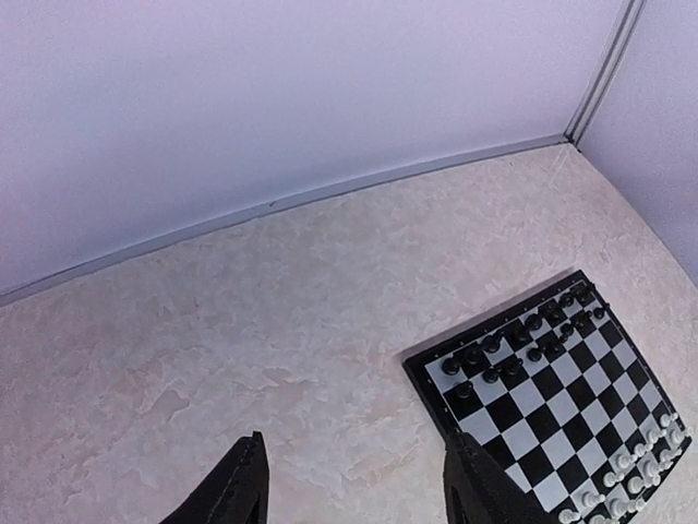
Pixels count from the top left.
Between the point at <239, 508> and the point at <477, 349>, the object deeper in the scene is the point at <477, 349>.
When the point at <332, 104> and the point at <624, 98> are compared by distance to the camera, the closer is the point at <332, 104>.
The 3D distance between the point at <332, 104> and the point at <457, 224> comes to 223 millimeters.
